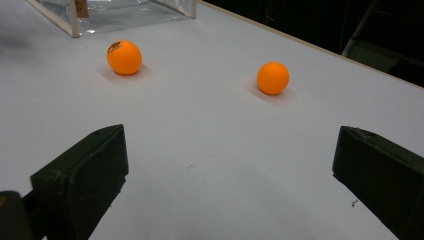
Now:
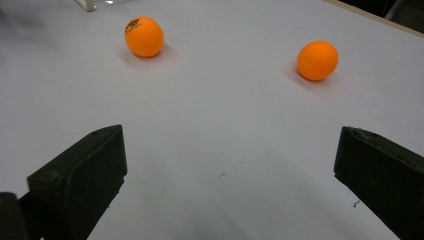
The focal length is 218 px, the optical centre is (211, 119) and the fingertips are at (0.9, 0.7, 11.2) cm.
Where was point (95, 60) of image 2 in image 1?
[78, 76]
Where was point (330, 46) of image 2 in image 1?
[282, 66]
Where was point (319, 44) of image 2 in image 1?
[273, 64]
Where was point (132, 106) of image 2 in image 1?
[112, 114]
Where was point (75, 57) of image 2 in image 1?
[59, 73]
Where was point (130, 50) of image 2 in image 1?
[111, 68]
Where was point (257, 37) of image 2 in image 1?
[223, 61]
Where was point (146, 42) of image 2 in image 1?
[127, 61]
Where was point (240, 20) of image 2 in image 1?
[209, 47]
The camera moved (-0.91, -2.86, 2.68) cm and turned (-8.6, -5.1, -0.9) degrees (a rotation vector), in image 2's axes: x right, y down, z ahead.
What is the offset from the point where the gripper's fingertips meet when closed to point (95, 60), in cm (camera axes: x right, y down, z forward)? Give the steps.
Same point in image 1: (78, 76)
Lens distortion: small
With the camera's turn undone = (78, 76) rotated by (8.6, 5.1, 0.9) degrees = (99, 42)
Parallax in y = 42 - 60 = -18 px
Pixels from centre = 42 - 119 = -77 px
Depth = (focal length * move down - pixels from centre * move ahead) / parallax = (218 * (-2.86) - (-77) * 2.68) / (-18) = (-623.48 - (-206.36)) / (-18) = -417.12 / (-18) = 23.2 cm
Right of the camera: about -12.5 cm
Down from the camera: about -6.4 cm
Offset = (right, down, depth) - fingertips = (-12.5, -6.4, 23.2) - (0.9, 0.7, 11.2) = (-13.4, -7.1, 12.0) cm
If I closed now, would that point be between the fingertips? no
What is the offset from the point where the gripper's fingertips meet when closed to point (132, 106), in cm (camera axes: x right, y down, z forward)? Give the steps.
Same point in image 1: (112, 114)
Lens distortion: small
With the camera's turn undone = (112, 114) rotated by (8.6, 5.1, 0.9) degrees = (134, 80)
Parallax in y = 80 - 106 = -26 px
Pixels from centre = 80 - 119 = -39 px
Depth = (focal length * move down - pixels from centre * move ahead) / parallax = (218 * (-2.86) - (-39) * 2.68) / (-26) = (-623.48 - (-104.52)) / (-26) = -518.96 / (-26) = 20.0 cm
Right of the camera = (x - centre x) * depth / focal length = (132 - 211) * 20.0 / 218 = -7.2 cm
Down from the camera = (y - centre y) * depth / focal length = (106 - 119) * 20.0 / 218 = -1.2 cm
Offset = (right, down, depth) - fingertips = (-7.2, -1.2, 20.0) - (0.9, 0.7, 11.2) = (-8.1, -1.9, 8.8) cm
If I closed now, would that point be between the fingertips? no
